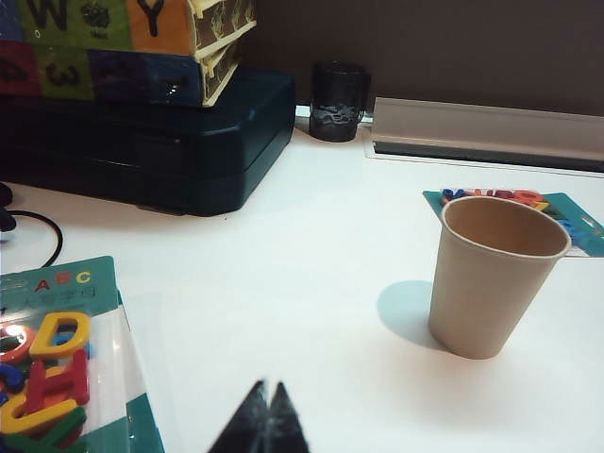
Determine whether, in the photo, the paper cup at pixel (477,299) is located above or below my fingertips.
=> Above.
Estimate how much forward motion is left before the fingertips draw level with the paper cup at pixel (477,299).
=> 14.8 cm.
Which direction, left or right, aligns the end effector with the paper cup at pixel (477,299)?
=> Right.
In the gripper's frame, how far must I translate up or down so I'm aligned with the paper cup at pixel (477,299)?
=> Down 8.9 cm.
